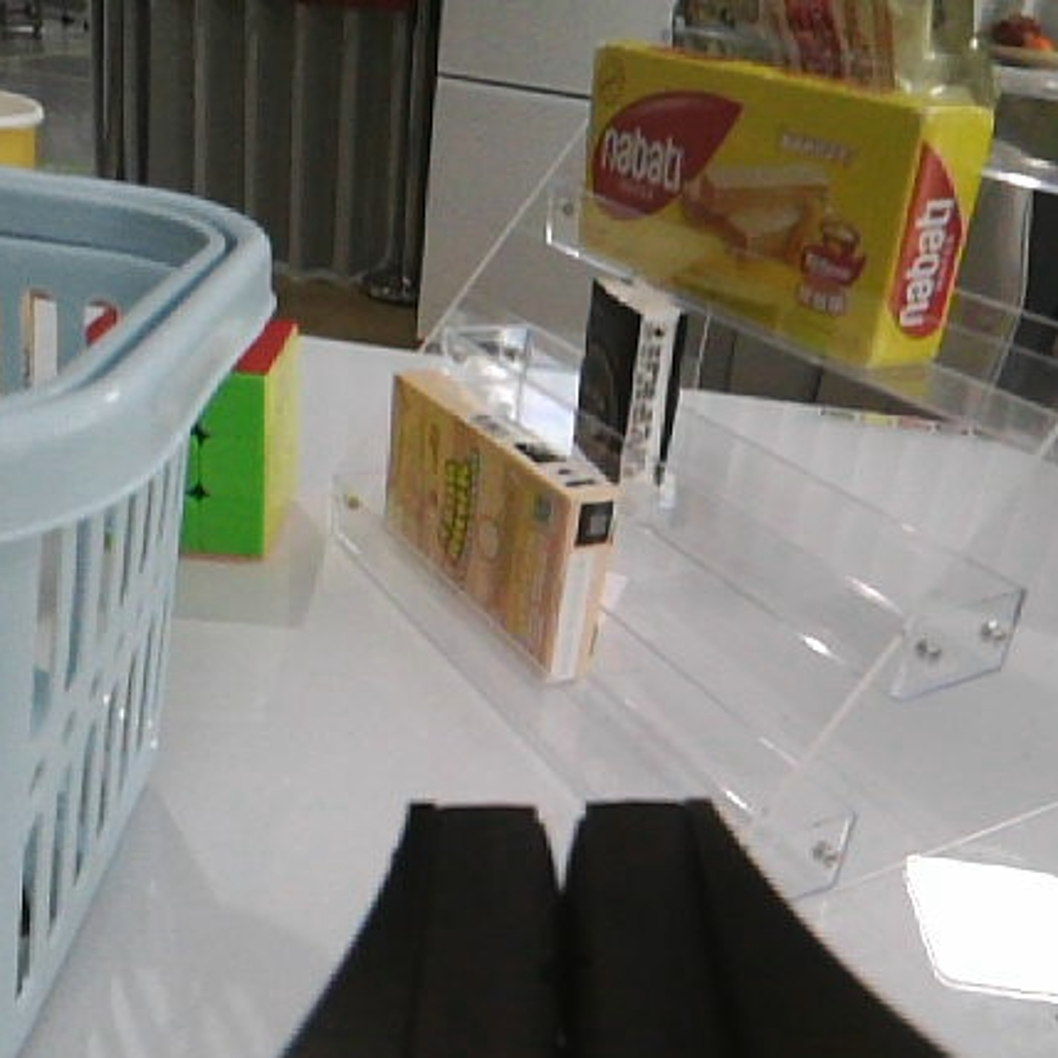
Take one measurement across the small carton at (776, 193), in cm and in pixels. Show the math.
Real span ~ 9.2 cm
Edges: (754, 320), (798, 74)
Span in the image = sqrt((798 - 754)**2 + (320 - 74)**2) = 250 px
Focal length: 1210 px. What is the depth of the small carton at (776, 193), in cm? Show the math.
Depth = focal length * real span / span in the image = 1210 * 9.2 / 250 = 44.5 cm
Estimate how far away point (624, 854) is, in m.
0.10
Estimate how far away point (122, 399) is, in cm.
21.8
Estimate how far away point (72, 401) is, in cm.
20.9
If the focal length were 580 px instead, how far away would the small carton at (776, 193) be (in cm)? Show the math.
Depth = focal length * real span / span in the image = 580 * 9.2 / 250 = 21.3 cm
